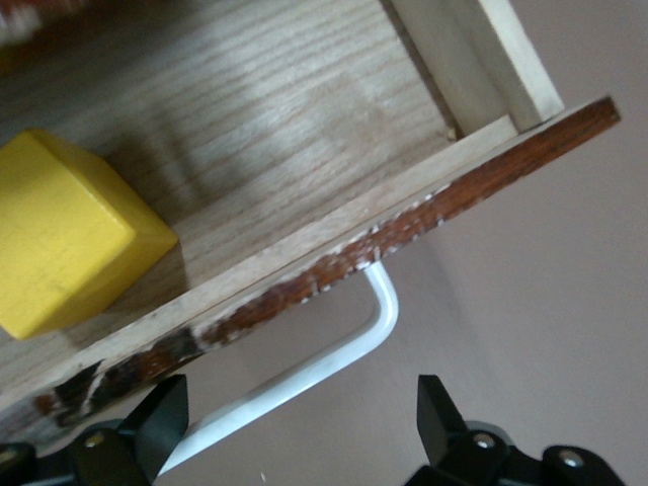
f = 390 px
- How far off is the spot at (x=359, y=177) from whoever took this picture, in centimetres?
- Approximately 21.5 centimetres.
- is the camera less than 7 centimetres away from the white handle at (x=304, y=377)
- No
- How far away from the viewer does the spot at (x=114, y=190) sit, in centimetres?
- Close to 17.7 centimetres.
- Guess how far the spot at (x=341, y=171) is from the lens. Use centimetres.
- That's 21.4 centimetres.
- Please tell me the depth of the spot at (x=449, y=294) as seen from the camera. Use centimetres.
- About 30.5 centimetres from the camera.
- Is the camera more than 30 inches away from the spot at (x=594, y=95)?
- No
